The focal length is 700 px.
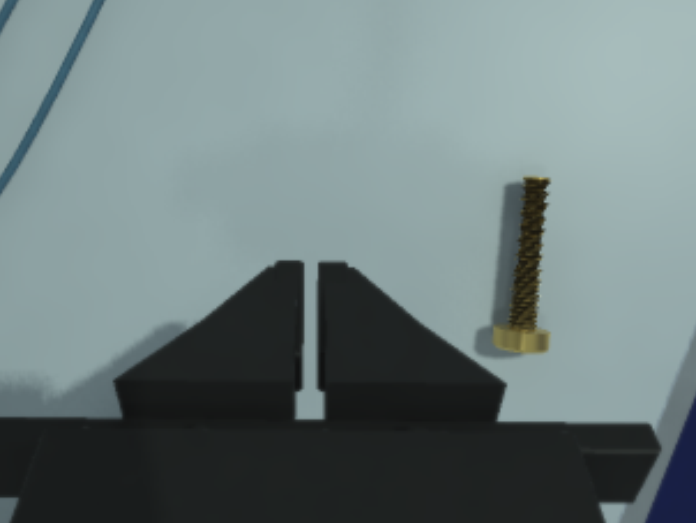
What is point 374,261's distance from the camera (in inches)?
10.01

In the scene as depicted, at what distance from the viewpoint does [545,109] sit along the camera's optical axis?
24.9 cm

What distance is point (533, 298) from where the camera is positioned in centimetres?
24.3

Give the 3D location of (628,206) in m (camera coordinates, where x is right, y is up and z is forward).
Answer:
(0.098, 0.020, 0.251)

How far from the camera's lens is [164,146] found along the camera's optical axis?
25.3 centimetres

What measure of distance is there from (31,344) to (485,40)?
0.201 m

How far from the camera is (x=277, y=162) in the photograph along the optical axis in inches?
9.94

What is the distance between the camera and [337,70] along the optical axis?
0.820 feet

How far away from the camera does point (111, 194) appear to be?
0.836ft

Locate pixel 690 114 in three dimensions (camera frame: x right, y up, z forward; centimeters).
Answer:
(11.9, 5.2, 24.8)

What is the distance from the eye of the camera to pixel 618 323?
0.833ft
